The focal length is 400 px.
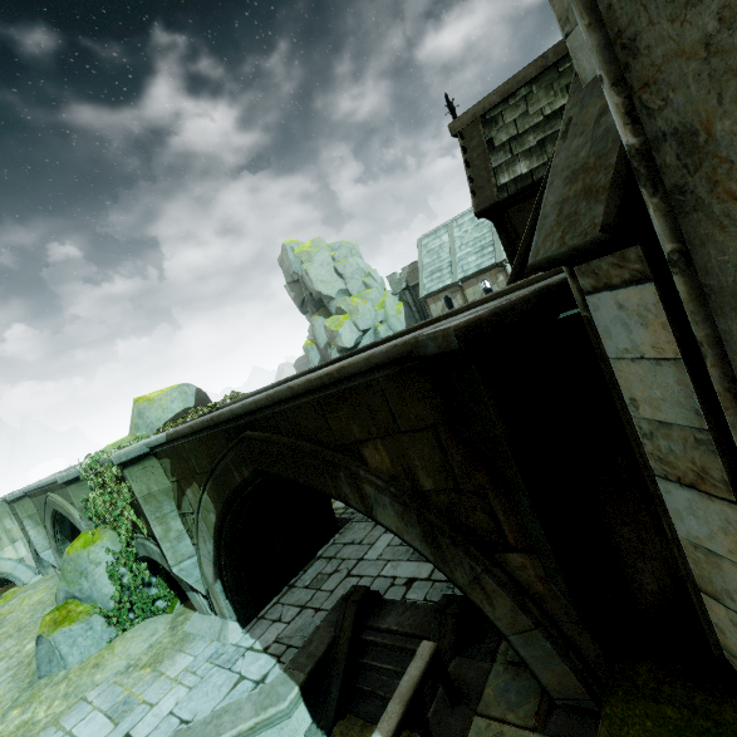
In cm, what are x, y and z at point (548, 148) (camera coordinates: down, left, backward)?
(-582, -474, -1065)

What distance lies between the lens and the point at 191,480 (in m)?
8.86

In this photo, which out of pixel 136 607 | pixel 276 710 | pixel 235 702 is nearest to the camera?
pixel 276 710

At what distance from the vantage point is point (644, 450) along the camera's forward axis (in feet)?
11.3

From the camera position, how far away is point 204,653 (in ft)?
30.6

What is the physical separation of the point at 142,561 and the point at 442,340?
42.0ft

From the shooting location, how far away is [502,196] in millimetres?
11318

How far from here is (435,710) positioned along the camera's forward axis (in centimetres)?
573

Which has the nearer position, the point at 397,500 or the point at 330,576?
the point at 397,500

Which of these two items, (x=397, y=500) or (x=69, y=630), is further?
(x=69, y=630)

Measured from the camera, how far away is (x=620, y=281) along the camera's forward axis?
2910 mm

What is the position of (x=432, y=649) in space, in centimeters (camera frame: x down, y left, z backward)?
(384, -87, -555)

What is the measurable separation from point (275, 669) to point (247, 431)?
15.8ft

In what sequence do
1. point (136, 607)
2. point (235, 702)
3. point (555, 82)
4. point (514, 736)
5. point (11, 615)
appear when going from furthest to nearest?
point (11, 615) → point (136, 607) → point (555, 82) → point (235, 702) → point (514, 736)

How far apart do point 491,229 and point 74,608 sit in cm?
3720

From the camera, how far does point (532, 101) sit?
11.2m

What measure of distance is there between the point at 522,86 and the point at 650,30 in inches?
510

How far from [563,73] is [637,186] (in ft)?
36.9

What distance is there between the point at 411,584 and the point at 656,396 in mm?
7222

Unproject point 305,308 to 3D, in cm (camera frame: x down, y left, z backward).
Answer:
(-843, 884, -5587)

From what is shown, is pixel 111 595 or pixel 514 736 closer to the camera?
pixel 514 736

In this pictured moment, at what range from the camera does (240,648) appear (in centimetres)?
893

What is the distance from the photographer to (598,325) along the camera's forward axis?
3321mm
